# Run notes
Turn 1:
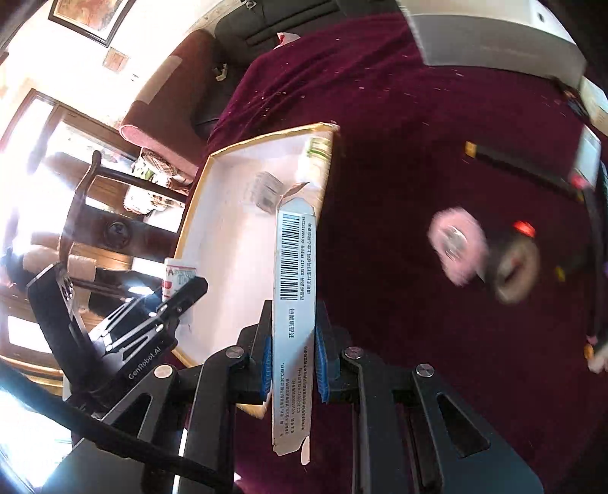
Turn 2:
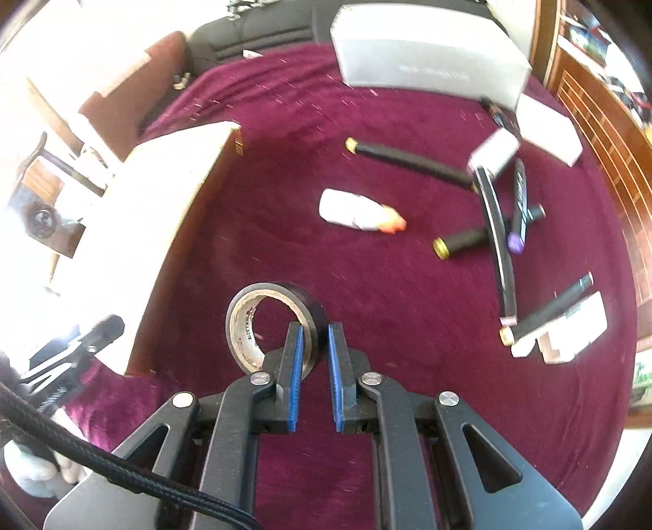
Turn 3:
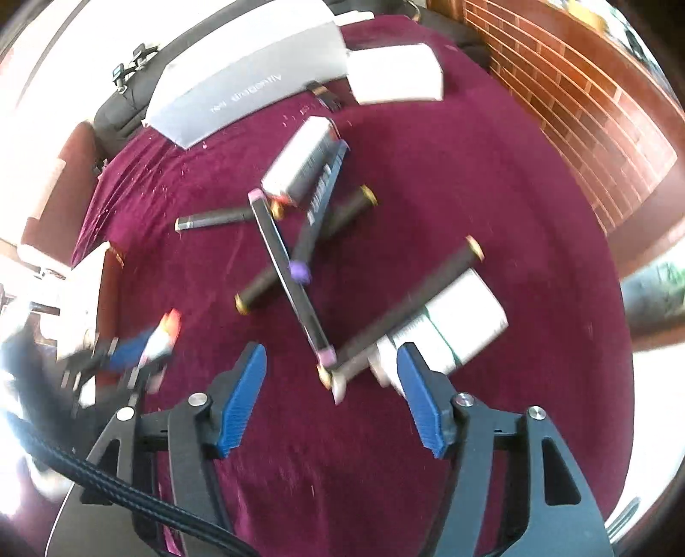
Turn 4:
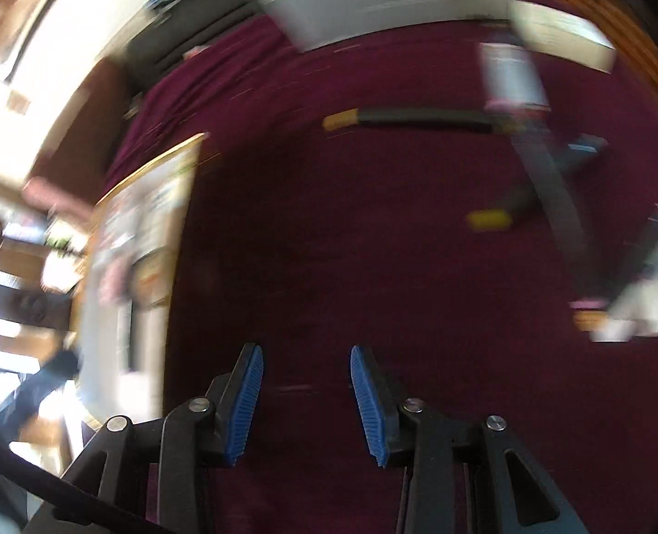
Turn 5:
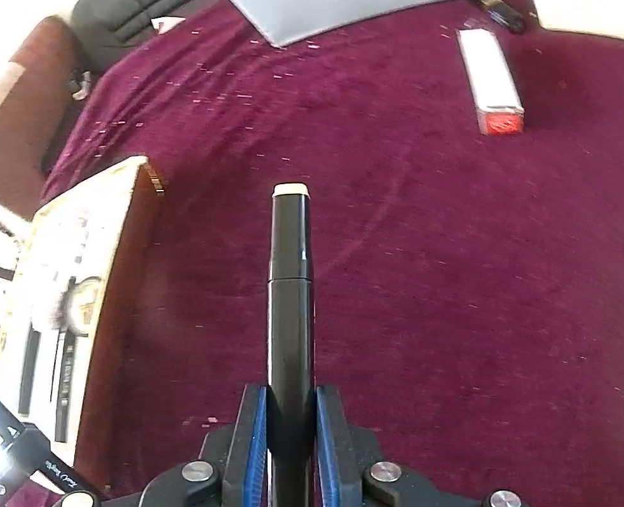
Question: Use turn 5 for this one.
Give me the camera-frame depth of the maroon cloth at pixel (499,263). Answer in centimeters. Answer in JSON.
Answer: {"estimate_cm": 20.3}

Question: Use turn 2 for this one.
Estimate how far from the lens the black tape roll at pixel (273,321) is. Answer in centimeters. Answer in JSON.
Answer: {"estimate_cm": 20.1}

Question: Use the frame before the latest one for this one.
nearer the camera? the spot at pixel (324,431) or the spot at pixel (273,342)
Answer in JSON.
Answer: {"estimate": "spot at pixel (324,431)"}

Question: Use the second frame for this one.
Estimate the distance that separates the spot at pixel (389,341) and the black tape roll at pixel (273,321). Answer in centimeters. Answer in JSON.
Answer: {"estimate_cm": 9.4}

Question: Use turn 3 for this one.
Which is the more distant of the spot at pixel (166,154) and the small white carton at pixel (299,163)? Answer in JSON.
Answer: {"estimate": "spot at pixel (166,154)"}

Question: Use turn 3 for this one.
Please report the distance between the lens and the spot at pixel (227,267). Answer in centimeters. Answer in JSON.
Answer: {"estimate_cm": 23.5}

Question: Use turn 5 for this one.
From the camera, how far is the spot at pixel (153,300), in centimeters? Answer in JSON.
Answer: {"estimate_cm": 30.9}

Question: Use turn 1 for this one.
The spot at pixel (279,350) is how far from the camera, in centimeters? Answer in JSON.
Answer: {"estimate_cm": 9.2}

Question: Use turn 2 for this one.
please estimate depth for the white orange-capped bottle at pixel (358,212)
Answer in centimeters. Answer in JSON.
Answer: {"estimate_cm": 20.4}

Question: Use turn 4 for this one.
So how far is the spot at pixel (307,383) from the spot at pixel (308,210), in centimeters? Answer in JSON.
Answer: {"estimate_cm": 13.1}

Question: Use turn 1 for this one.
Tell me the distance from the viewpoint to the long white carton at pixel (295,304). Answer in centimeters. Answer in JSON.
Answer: {"estimate_cm": 9.9}

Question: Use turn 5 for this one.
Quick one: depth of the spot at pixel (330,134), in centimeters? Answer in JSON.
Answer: {"estimate_cm": 30.2}

